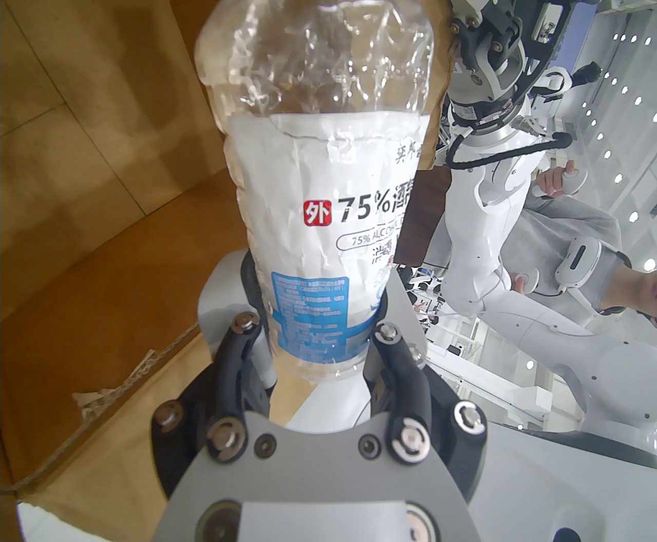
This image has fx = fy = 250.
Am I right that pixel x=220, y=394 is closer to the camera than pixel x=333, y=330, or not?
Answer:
yes
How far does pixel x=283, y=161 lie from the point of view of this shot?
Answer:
6.2 centimeters
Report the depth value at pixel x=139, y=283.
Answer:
18.7 centimeters
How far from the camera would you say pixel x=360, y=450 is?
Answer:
5.7 centimeters
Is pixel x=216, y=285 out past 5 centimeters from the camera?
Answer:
yes
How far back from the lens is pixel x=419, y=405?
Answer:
6.4 centimeters
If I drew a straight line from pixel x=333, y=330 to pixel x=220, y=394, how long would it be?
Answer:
4.4 centimeters
